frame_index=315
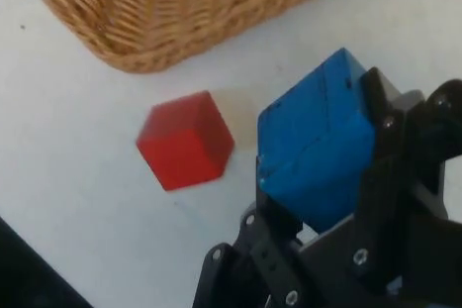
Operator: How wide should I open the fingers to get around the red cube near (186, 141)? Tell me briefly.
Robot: Looks like 2.6 in.
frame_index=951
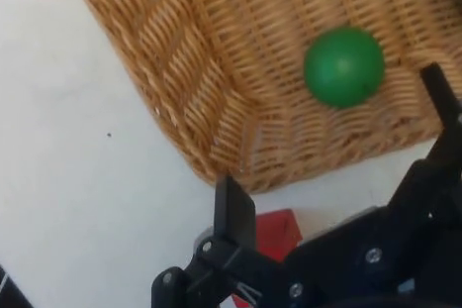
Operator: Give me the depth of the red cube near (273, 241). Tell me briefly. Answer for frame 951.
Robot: 16.0 in.
